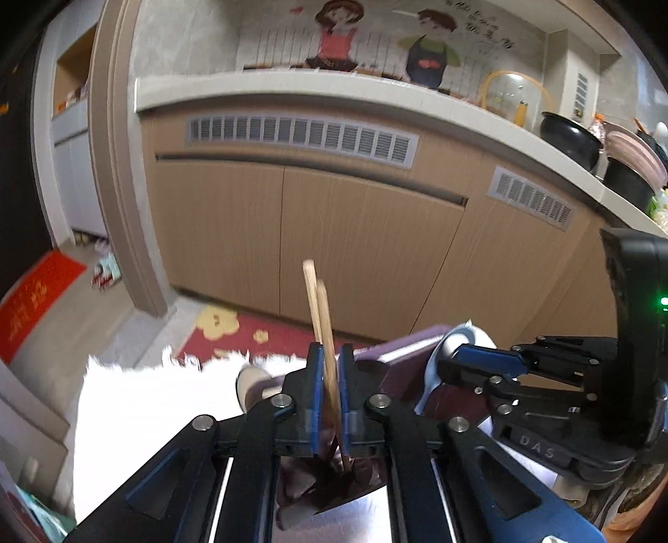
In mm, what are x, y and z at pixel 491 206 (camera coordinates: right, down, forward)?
(382, -189, 515)

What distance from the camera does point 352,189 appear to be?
22.49 inches

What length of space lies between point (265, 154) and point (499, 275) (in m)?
0.703

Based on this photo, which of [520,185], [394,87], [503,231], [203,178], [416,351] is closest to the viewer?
[416,351]

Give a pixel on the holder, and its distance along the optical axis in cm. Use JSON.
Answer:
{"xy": [401, 349], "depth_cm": 19.5}

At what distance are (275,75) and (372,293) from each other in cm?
63.3

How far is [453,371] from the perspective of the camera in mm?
149

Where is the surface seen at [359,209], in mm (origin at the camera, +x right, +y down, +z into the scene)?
(65, -180, 599)

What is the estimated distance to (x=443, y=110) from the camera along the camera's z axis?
395mm

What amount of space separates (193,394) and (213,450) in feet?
0.706

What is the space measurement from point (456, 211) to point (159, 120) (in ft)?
2.808

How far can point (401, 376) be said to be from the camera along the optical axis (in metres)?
0.199

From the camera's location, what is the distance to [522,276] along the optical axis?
0.604 m

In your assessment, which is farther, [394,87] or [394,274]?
[394,274]

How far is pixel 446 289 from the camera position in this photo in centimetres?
68.8

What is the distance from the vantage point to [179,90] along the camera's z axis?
0.428m

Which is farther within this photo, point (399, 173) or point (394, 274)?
point (394, 274)

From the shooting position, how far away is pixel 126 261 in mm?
703

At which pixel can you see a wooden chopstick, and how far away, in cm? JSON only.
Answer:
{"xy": [325, 318], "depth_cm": 13.8}
